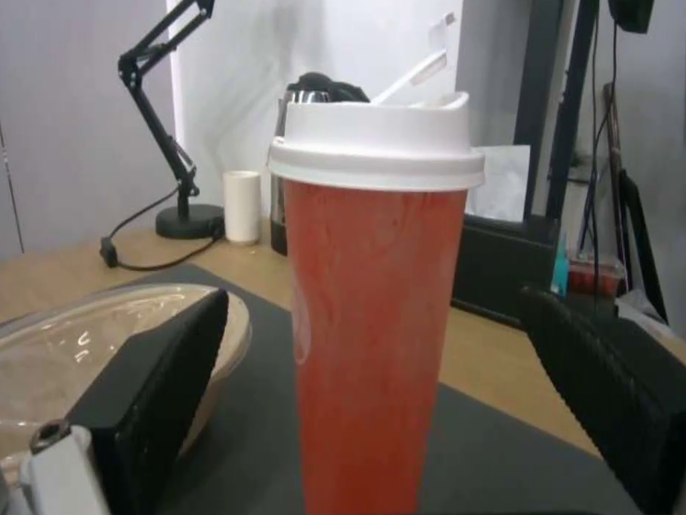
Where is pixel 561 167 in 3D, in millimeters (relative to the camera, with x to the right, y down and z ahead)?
(670, -207, 1086)

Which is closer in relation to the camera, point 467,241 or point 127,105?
point 467,241

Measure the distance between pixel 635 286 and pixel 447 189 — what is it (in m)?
2.667

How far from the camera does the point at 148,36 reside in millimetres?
703

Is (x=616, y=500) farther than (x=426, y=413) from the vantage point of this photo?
Yes

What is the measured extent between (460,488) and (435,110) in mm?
222

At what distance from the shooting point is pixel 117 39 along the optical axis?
97.7 cm

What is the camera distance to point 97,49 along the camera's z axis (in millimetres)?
954

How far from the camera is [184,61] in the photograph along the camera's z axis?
3.343 ft

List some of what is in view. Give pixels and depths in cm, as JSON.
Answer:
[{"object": "cup", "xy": [374, 311], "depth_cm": 12.9}]

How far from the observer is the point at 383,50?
2.090 ft

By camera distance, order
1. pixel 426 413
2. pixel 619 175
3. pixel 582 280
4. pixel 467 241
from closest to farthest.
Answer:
pixel 426 413 → pixel 467 241 → pixel 582 280 → pixel 619 175

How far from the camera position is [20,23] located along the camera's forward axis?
85.2 cm

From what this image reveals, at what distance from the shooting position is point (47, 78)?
90.1 centimetres

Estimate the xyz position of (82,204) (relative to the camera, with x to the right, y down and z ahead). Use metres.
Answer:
(-0.740, -0.112, 0.999)

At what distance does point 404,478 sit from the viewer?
0.520ft

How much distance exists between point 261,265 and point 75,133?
0.730m

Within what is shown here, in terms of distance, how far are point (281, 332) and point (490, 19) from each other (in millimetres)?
534
